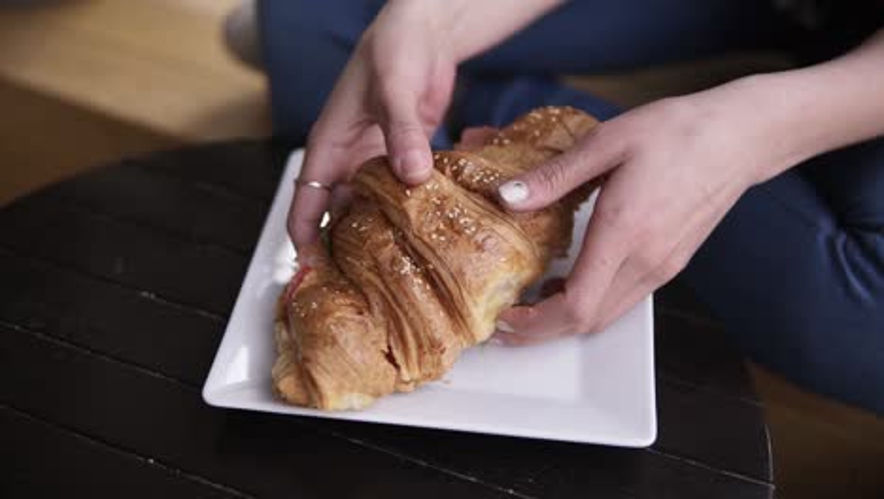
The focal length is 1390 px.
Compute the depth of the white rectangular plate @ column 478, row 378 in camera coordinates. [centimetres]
Estimated at 66.9 centimetres.
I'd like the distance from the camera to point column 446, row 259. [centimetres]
That's 63.8 centimetres.
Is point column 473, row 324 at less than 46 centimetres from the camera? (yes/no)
no
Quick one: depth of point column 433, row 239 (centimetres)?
64.0 centimetres, roughly.
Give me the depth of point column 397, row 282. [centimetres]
Around 64.1 centimetres.
